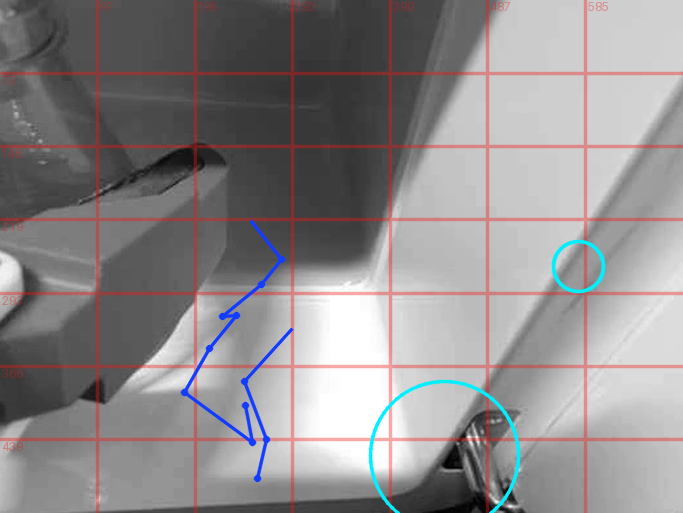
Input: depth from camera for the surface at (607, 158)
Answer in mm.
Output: 91 mm.
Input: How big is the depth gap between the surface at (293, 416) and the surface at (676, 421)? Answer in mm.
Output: 85 mm.
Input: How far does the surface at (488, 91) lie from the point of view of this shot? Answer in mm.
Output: 129 mm.
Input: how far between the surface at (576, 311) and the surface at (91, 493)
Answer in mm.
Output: 138 mm.
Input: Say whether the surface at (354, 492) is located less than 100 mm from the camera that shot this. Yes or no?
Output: No.
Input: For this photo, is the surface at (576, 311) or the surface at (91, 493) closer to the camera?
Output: The surface at (576, 311).
